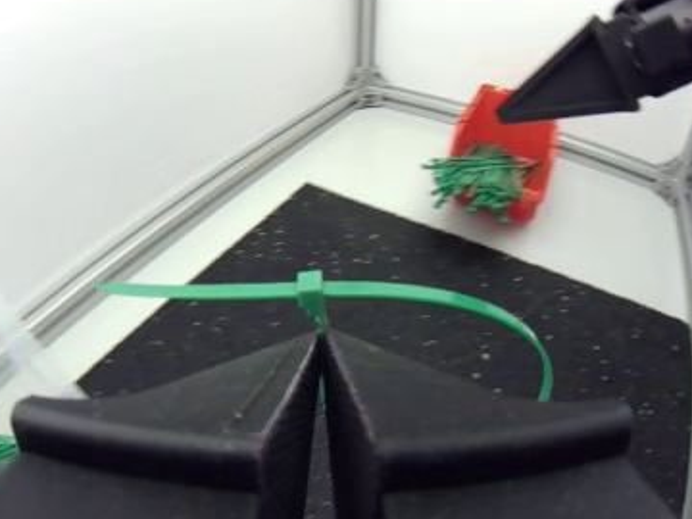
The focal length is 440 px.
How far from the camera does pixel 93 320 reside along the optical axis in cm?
44.6

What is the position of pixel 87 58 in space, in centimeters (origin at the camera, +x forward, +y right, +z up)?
(37.3, -27.8, 21.2)

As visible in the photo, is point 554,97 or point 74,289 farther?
point 74,289

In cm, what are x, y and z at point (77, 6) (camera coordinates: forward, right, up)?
(33.1, -27.6, 25.7)

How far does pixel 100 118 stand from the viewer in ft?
1.392

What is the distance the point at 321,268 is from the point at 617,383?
360 millimetres

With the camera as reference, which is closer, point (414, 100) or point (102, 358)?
point (102, 358)

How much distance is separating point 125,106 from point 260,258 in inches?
9.79

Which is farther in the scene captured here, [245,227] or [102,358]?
[245,227]

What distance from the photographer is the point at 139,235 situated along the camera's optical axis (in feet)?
1.671

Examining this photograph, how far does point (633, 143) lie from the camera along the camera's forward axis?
69.2 cm

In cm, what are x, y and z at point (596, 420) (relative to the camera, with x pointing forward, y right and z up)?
(4.0, 2.7, -1.8)

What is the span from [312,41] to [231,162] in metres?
0.283

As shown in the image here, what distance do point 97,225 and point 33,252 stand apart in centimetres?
9.5

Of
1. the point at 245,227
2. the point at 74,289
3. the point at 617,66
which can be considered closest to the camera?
the point at 617,66

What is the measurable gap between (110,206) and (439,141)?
1.890 feet

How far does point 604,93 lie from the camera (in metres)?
0.189

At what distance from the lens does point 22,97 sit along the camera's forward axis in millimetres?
323

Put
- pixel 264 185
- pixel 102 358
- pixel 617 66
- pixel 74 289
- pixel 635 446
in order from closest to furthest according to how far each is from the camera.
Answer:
1. pixel 617 66
2. pixel 635 446
3. pixel 102 358
4. pixel 74 289
5. pixel 264 185

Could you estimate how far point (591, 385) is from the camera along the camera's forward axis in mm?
384

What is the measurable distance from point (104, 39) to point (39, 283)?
0.294 metres

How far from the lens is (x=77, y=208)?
443mm

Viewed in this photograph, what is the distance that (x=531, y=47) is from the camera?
69.2 cm
